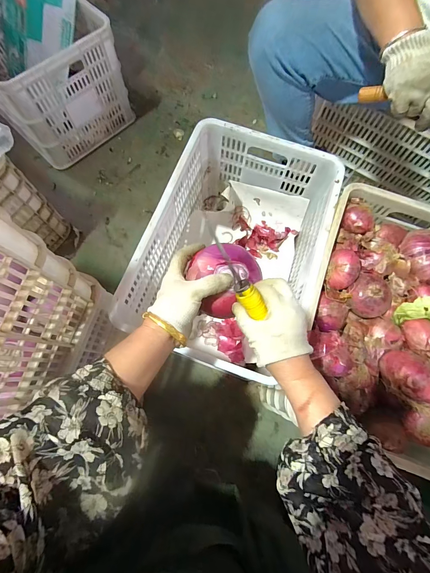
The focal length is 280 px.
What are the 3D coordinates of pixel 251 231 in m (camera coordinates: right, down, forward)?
(0.112, -0.170, 0.877)

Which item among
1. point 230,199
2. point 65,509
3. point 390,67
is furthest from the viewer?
point 230,199

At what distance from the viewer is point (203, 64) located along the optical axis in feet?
3.747

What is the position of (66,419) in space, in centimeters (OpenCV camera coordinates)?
(-13.7, 12.3, 26.4)

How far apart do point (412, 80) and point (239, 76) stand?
0.883 metres

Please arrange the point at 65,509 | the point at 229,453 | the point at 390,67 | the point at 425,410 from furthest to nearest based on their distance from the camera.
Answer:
the point at 229,453 > the point at 425,410 > the point at 390,67 > the point at 65,509

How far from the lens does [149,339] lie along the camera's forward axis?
32.4cm

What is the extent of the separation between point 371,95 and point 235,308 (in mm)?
456

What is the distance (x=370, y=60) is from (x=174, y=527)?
0.905m

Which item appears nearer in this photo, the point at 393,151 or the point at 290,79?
the point at 290,79

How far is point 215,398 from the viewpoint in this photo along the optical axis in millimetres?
765

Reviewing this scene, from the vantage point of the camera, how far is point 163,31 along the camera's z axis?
3.978 feet

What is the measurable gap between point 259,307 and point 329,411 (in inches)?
5.27

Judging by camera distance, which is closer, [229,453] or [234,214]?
[229,453]

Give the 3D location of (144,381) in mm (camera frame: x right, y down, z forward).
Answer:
(-80, 109, 326)

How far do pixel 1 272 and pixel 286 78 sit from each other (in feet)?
2.030

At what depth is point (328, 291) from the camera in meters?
0.583

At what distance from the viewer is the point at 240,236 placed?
0.891 meters

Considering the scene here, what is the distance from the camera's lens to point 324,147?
0.868 meters

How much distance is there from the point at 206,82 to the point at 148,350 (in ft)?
3.871

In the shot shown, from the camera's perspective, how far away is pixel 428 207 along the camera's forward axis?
61.9 centimetres

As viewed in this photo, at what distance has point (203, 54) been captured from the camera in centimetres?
115.8

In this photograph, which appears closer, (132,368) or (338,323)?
(132,368)
